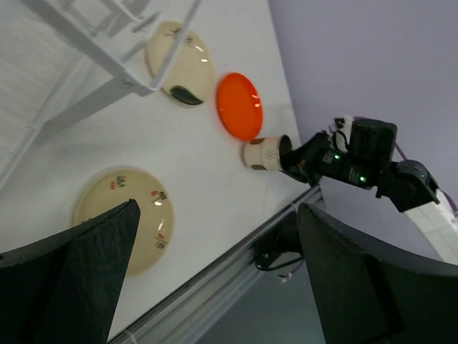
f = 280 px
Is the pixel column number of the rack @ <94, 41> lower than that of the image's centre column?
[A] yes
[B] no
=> A
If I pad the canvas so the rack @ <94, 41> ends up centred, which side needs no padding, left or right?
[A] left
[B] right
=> B
